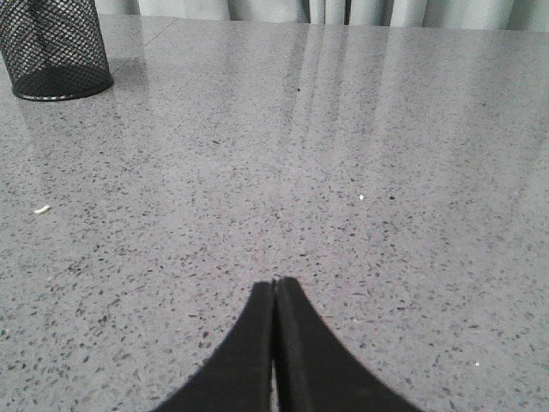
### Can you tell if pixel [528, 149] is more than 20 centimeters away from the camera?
Yes.

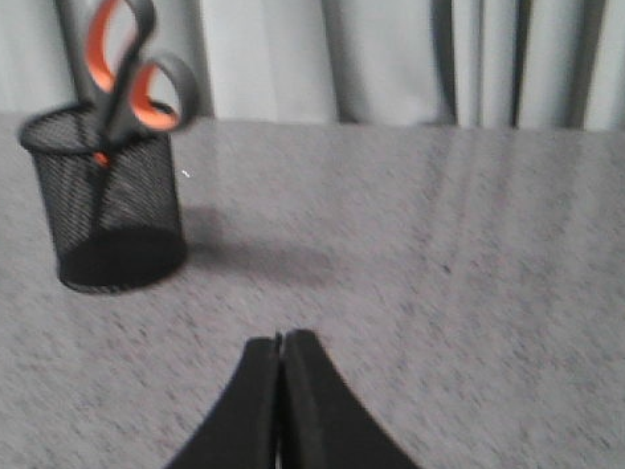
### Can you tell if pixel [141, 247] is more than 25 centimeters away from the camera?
Yes.

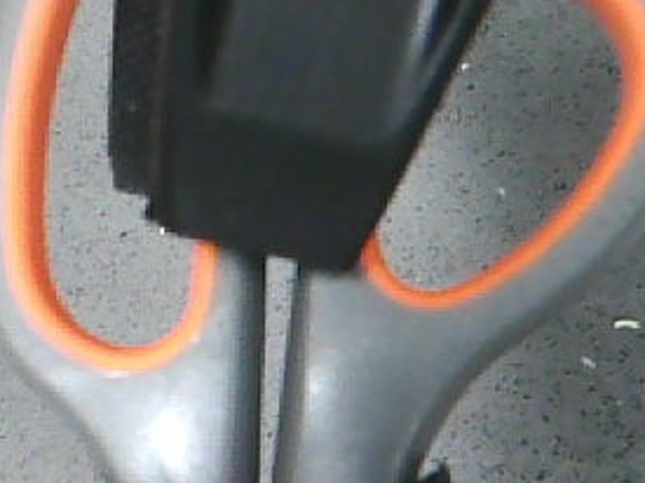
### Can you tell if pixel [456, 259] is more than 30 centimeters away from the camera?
Yes.

